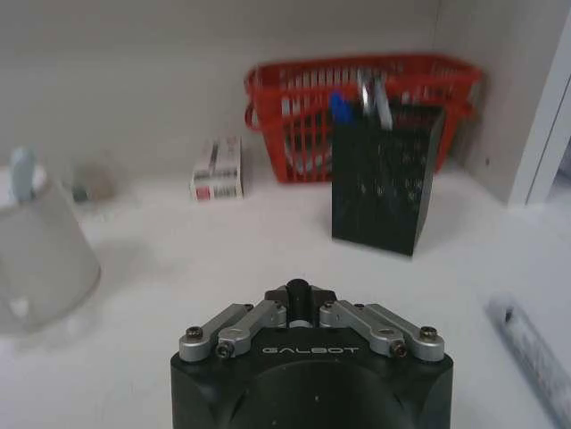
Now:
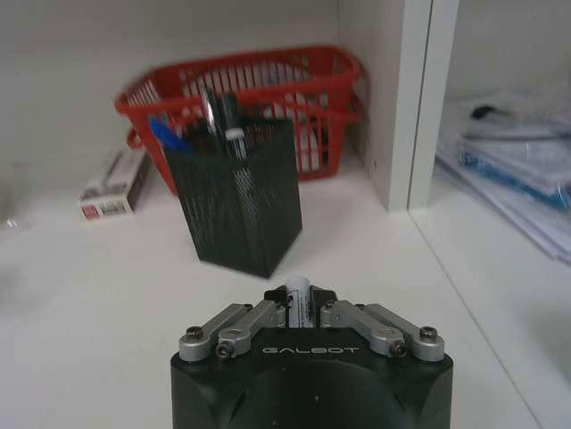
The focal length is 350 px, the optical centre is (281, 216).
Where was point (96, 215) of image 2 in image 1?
[208, 197]
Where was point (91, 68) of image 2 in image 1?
[195, 62]
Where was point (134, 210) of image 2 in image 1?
[243, 194]
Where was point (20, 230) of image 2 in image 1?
[130, 208]
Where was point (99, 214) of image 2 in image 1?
[211, 195]
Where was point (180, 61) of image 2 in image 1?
[280, 60]
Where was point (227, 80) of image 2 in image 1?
[323, 81]
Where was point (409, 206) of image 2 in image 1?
[528, 201]
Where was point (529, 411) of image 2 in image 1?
out of view
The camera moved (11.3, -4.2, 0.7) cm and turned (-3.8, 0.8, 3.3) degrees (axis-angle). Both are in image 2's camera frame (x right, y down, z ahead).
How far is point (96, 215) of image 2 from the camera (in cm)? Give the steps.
In image 1: (208, 197)
Lens distortion: small
Corrected for the turn = (208, 197) rotated by (3.8, -0.8, -3.3) degrees = (201, 178)
Parallax in x = 201 - 96 = 105 px
Pixels from centre = 201 - 281 = -80 px
Depth = (focal length * move right - pixels from centre * move ahead) / parallax = (350 * 11.3 - (-80) * 0.7) / 105 = (3955 - (-56)) / 105 = 4011 / 105 = 38.2 cm
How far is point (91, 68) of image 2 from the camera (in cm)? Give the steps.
In image 1: (195, 62)
Lens distortion: small
Corrected for the turn = (195, 62) rotated by (3.8, -0.8, -3.3) degrees = (177, 38)
Parallax in x = 177 - 91 = 86 px
Pixels from centre = 177 - 281 = -104 px
Depth = (focal length * move right - pixels from centre * move ahead) / parallax = (350 * 11.3 - (-104) * 0.7) / 86 = (3955 - (-72.8)) / 86 = 4027.8 / 86 = 46.8 cm
